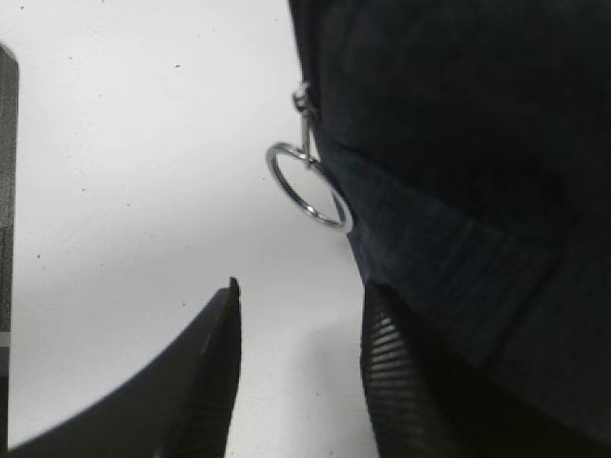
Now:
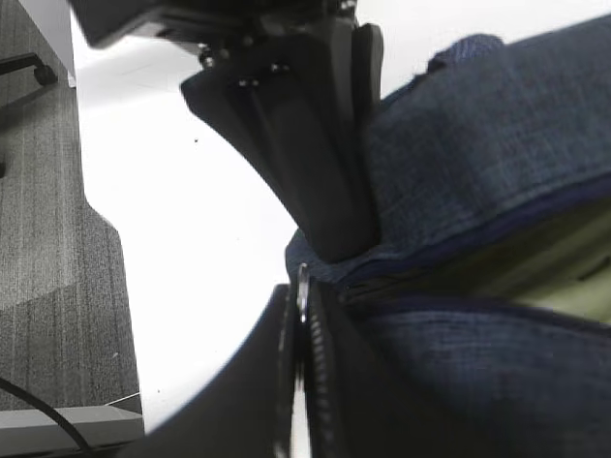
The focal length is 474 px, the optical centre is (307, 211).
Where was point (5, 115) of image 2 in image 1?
out of view
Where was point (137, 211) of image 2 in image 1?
[46, 34]
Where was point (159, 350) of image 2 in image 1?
[48, 202]
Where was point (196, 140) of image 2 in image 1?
out of view
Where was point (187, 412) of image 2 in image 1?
on the gripper
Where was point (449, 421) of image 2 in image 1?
on the gripper
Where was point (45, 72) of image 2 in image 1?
out of view
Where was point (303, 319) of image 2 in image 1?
on the gripper
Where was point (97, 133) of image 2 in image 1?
out of view
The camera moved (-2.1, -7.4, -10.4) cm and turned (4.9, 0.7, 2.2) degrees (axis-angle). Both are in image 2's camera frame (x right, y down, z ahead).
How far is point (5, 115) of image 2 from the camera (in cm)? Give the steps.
In image 1: out of view, so can't triangulate
Depth: about 182.1 cm
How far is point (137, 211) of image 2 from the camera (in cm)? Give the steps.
In image 1: (46, 34)
Lens distortion: small
Corrected for the turn = (46, 34) rotated by (-4.9, -0.7, -2.2) degrees = (40, 88)
Disparity in y = 88 - 211 = -123 px
Pixels from centre = 88 - 211 = -123 px
Depth = (focal length * move down - pixels from centre * move ahead) / disparity = (474 * (-7.4) - (-123) * (-10.4)) / (-123) = (-3507.6 - 1279.2) / (-123) = -4786.8 / (-123) = 38.9 cm
